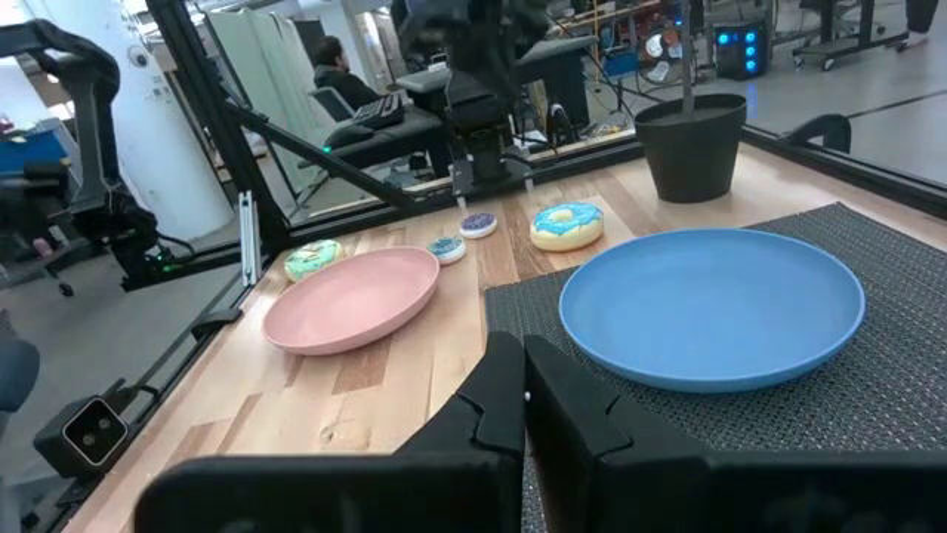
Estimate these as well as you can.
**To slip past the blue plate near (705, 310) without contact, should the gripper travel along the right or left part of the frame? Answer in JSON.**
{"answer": "left"}

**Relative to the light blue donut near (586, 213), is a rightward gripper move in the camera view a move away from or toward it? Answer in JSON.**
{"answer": "toward"}

